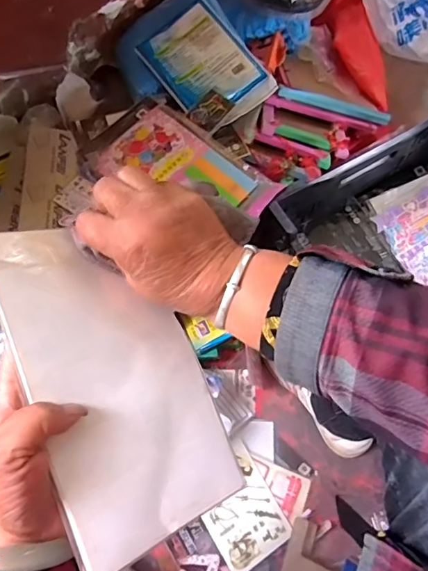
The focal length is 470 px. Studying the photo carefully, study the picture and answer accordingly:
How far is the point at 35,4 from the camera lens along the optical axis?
0.714 metres

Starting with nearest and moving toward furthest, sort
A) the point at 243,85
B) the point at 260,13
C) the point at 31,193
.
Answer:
the point at 31,193, the point at 243,85, the point at 260,13

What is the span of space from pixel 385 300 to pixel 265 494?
1.750 ft

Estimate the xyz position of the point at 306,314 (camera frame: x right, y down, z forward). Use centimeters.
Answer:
(5.7, 1.8, 29.5)

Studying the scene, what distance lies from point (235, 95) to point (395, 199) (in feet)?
1.125

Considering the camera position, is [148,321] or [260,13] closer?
[148,321]

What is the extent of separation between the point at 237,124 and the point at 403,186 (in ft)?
1.087

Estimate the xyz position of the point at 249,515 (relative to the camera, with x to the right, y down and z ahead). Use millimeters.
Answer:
(53, 344, 710)

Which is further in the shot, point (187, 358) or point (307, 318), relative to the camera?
point (187, 358)

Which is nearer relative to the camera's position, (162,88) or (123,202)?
(123,202)

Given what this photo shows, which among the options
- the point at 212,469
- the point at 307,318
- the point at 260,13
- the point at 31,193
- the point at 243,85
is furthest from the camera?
the point at 260,13

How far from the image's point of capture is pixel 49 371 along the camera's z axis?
29.3 cm

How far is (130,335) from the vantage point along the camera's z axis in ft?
1.076

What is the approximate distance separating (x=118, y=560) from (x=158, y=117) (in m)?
0.664

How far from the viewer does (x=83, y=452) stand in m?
0.294

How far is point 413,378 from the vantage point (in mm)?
276

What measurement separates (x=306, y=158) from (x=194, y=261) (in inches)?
21.73

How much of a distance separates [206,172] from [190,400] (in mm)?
463

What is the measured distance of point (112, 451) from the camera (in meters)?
0.304

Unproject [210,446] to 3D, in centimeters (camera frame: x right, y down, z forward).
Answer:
(-0.3, 11.5, 33.9)

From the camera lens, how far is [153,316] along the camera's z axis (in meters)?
0.344

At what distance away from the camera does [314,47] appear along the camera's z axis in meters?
0.940

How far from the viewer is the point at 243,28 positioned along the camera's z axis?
0.885 m
